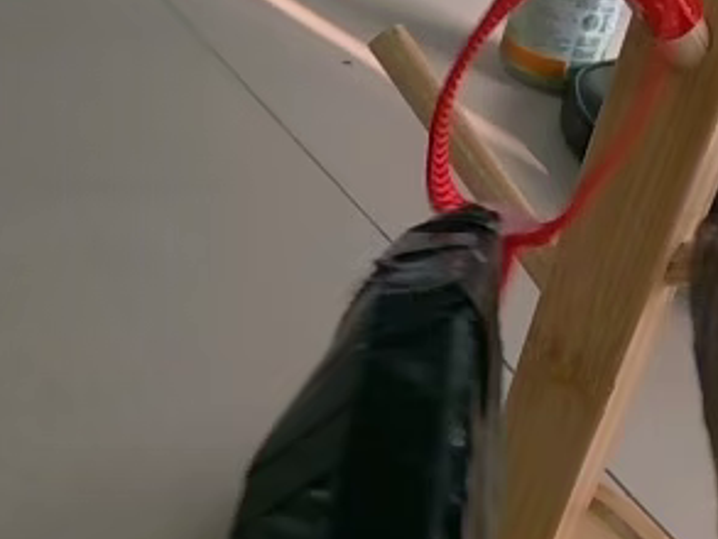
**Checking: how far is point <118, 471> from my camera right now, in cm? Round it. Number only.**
26

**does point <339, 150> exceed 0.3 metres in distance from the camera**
Yes.

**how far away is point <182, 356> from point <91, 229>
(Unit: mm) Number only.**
74

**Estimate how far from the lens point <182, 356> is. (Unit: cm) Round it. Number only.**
30

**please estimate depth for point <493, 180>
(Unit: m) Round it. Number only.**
0.18

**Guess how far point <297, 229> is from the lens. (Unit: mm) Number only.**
373

